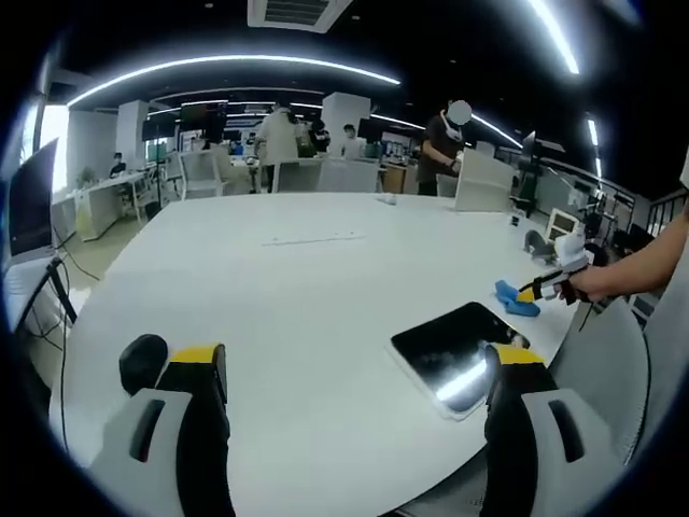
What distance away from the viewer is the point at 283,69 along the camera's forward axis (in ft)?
11.390

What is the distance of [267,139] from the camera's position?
1.721m

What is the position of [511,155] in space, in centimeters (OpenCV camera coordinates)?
(426.4, -269.6, 464.9)

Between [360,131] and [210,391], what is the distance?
4143 millimetres

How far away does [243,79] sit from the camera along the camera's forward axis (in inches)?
138.42

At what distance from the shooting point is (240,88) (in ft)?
12.712

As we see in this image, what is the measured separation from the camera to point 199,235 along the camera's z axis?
612mm

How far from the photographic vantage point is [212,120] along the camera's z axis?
1778 mm

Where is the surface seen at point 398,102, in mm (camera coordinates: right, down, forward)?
(1094, -3728, 4609)

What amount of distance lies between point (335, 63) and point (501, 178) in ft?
12.821

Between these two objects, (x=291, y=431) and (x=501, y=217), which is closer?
(x=291, y=431)

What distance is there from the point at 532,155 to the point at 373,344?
7.567ft

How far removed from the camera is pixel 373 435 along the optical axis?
19.2 cm

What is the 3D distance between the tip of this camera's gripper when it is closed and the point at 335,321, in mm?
247

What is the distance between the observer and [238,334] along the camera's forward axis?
0.996 ft

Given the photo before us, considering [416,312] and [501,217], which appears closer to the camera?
[416,312]

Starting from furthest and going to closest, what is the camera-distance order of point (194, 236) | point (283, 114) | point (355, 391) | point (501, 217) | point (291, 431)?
point (283, 114), point (501, 217), point (194, 236), point (355, 391), point (291, 431)

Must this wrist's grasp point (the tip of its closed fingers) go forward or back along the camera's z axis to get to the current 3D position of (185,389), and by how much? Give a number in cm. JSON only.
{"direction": "back", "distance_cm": 6.7}

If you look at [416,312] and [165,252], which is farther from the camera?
[165,252]

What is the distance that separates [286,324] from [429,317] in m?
0.248

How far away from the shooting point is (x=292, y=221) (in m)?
0.797

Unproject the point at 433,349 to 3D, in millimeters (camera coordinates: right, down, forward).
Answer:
(121, 143, 313)

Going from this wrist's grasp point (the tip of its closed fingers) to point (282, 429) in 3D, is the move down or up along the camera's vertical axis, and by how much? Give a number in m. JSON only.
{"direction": "down", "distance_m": 0.138}

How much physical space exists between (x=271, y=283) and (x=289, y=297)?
0.061 metres

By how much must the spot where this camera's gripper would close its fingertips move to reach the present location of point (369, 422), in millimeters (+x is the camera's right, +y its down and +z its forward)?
(20, 138, 83)

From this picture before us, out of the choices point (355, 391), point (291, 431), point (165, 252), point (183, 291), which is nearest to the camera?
point (291, 431)

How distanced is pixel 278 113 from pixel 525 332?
2219 millimetres
